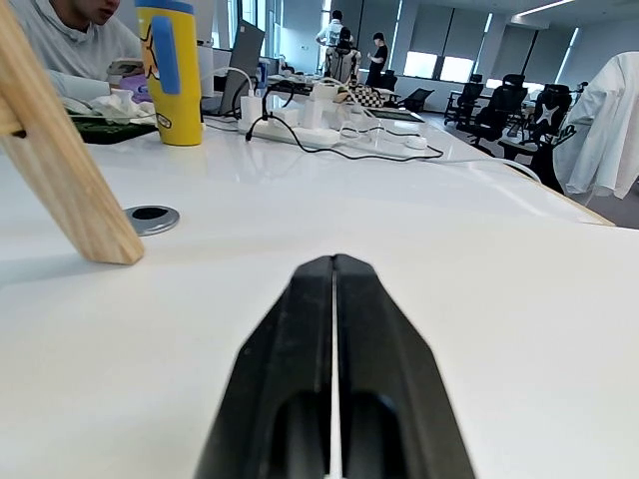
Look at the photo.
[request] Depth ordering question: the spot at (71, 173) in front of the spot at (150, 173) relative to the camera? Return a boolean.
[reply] true
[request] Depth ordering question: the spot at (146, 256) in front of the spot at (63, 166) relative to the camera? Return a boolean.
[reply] false
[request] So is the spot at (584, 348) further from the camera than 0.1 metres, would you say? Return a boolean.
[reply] true
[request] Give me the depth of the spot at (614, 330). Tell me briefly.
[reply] 0.211 metres, roughly.
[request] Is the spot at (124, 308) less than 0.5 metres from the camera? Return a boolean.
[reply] true
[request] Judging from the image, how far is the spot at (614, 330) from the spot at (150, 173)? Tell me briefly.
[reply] That's roughly 0.493 metres.
